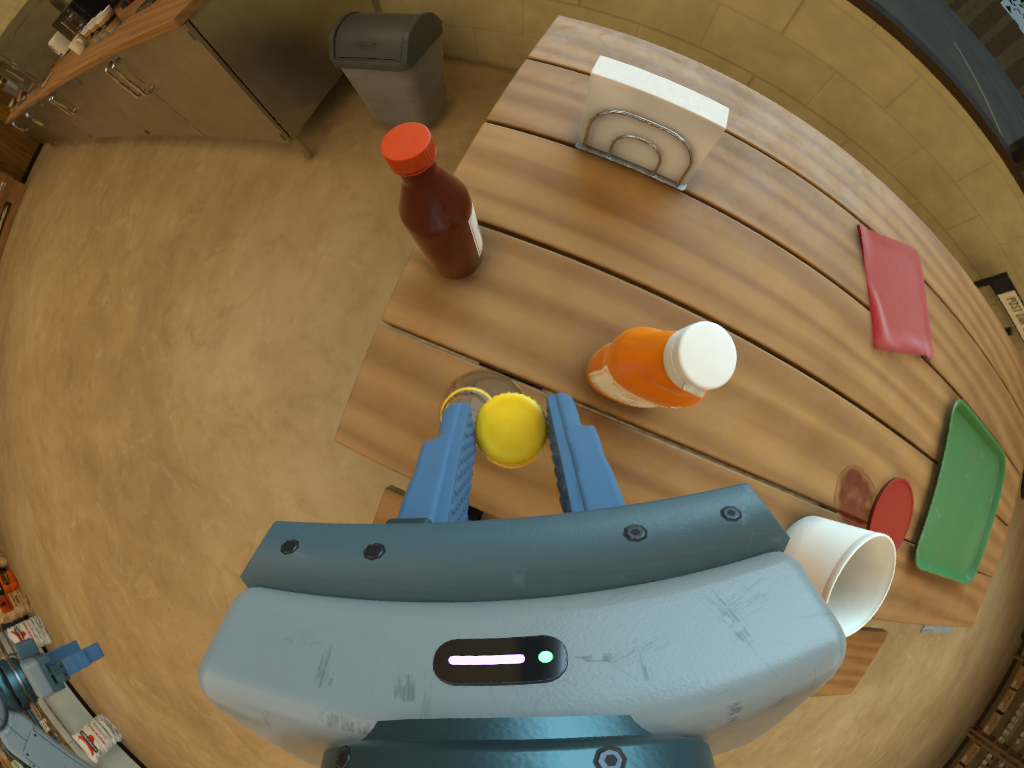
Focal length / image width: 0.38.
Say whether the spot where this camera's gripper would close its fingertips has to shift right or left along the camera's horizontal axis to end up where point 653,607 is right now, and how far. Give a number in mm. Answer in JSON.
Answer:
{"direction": "right", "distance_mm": 22}

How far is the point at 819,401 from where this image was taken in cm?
39.4

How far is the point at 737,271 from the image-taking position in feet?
1.33

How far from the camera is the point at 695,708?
0.03 m

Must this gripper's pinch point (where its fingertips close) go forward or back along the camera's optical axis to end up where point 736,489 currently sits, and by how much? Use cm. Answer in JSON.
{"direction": "back", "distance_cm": 9.1}

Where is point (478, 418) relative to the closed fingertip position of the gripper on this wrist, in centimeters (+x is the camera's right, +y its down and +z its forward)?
(-1.3, -0.1, -0.4)

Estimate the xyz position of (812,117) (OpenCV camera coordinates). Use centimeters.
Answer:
(101.3, -89.9, 79.9)

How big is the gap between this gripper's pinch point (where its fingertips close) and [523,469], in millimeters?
251

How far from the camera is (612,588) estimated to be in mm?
58

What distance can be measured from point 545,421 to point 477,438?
2.9 cm

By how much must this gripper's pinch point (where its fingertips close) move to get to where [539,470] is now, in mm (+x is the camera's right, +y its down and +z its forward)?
(30, 77, 239)

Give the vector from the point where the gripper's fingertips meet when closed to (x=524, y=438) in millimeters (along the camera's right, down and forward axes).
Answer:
(6, 7, -7)

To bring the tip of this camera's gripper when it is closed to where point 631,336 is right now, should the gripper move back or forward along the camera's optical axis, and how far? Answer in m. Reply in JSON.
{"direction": "forward", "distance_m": 0.103}

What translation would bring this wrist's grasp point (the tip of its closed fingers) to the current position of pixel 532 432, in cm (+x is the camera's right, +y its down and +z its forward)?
(0.9, 0.5, -0.7)

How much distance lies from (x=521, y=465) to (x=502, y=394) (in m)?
0.03

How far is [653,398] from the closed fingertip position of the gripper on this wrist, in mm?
153

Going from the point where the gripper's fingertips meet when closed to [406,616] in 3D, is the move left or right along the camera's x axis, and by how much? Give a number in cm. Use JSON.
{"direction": "left", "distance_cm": 1.6}

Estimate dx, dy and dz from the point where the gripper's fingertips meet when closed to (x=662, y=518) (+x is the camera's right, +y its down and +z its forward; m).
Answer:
(0.030, 0.011, -0.094)

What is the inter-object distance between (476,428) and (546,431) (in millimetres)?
29

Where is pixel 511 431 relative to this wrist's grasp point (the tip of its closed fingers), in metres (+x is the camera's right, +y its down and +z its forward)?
(0.001, 0.004, -0.006)
